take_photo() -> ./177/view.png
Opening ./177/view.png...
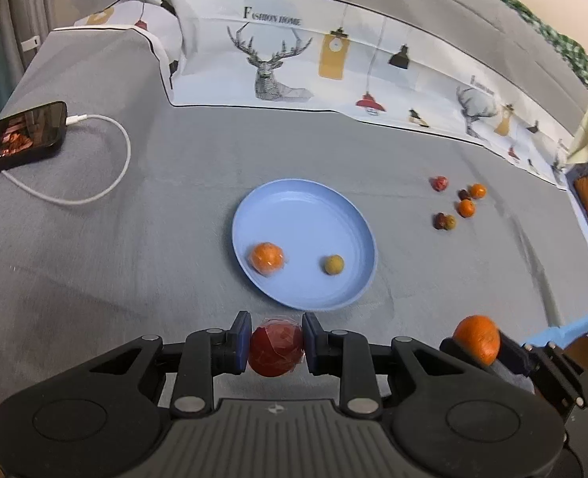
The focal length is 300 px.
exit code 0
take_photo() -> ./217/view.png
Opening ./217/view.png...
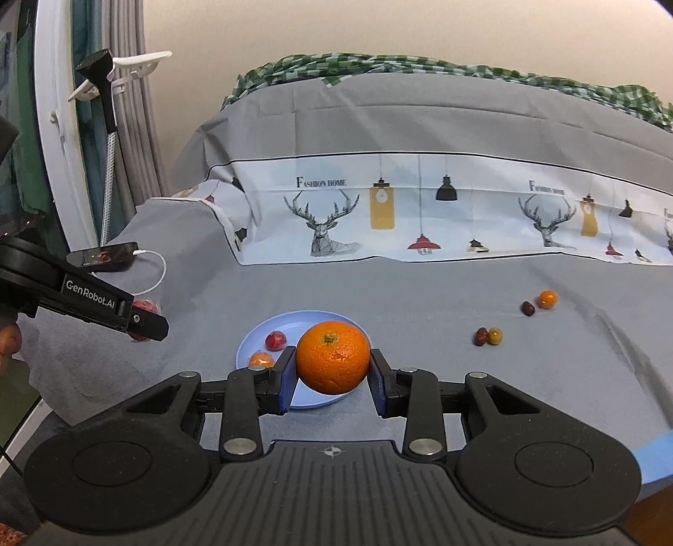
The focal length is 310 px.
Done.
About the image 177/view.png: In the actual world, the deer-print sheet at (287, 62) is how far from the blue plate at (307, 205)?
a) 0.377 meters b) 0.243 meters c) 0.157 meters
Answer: a) 0.377 meters
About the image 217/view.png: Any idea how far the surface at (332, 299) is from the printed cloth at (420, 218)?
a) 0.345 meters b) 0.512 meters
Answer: a) 0.345 meters
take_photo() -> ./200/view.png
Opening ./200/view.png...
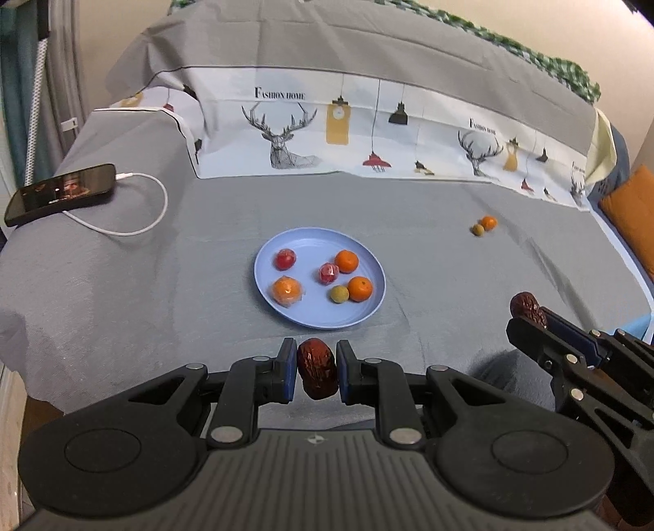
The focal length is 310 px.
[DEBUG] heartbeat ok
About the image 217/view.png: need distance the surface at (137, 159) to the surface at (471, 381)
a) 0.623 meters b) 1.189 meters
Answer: b) 1.189 meters
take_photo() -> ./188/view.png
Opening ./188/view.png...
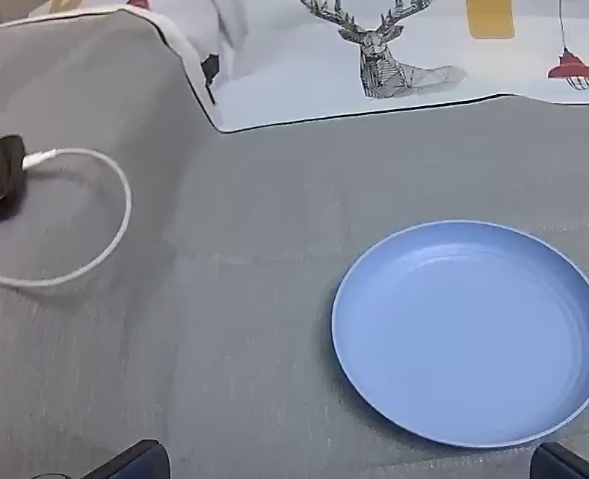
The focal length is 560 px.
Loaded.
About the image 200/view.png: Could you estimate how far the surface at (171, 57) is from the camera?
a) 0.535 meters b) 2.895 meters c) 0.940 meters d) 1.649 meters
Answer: a) 0.535 meters
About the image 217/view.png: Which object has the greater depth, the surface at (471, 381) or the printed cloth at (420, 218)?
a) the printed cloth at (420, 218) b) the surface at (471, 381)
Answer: a) the printed cloth at (420, 218)
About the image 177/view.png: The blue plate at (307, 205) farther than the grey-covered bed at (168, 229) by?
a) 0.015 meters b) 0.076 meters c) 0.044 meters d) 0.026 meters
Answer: b) 0.076 meters
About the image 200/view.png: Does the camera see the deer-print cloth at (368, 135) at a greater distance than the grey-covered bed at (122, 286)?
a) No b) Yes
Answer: b) Yes
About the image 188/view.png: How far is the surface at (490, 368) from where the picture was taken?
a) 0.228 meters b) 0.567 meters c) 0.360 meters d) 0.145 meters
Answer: c) 0.360 meters
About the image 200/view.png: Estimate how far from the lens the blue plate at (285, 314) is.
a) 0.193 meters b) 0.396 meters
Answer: b) 0.396 meters
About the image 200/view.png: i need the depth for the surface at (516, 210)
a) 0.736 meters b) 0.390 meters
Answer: a) 0.736 meters
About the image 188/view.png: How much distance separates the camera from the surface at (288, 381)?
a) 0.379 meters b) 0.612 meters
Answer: a) 0.379 meters
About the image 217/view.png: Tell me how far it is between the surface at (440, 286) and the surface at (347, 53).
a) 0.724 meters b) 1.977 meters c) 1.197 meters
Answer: a) 0.724 meters
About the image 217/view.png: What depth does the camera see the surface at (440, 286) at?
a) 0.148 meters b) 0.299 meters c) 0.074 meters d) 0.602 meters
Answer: d) 0.602 meters
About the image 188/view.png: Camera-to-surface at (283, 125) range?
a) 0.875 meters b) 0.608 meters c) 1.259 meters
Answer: b) 0.608 meters
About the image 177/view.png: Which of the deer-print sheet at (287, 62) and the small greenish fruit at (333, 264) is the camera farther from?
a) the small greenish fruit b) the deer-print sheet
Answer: b) the deer-print sheet
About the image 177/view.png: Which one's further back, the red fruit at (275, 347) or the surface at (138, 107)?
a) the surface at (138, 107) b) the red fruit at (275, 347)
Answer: a) the surface at (138, 107)
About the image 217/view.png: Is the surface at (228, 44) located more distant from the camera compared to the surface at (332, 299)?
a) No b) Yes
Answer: b) Yes
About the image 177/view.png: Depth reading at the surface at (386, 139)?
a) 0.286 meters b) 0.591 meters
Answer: b) 0.591 meters
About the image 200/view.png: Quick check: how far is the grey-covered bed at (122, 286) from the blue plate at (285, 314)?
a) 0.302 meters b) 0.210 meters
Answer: b) 0.210 meters
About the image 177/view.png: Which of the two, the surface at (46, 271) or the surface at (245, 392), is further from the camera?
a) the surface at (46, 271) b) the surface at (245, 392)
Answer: b) the surface at (245, 392)
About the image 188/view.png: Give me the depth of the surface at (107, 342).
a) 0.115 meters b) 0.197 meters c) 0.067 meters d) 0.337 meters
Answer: d) 0.337 meters
